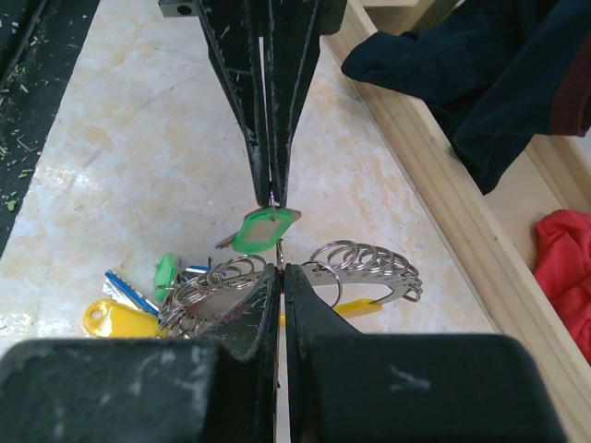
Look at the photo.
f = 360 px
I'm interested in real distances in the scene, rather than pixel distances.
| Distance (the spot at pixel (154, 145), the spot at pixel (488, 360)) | 278 mm |
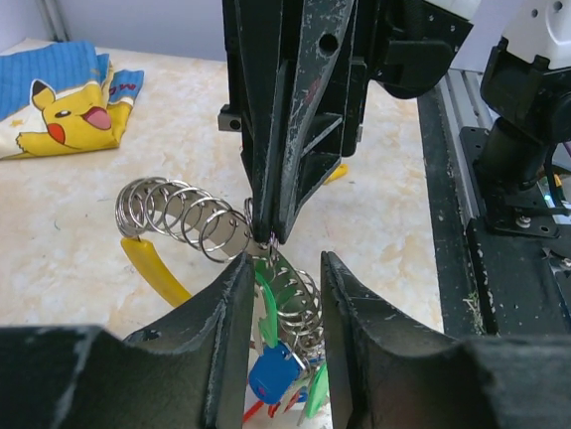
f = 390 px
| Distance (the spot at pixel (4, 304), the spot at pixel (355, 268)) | 290 mm |
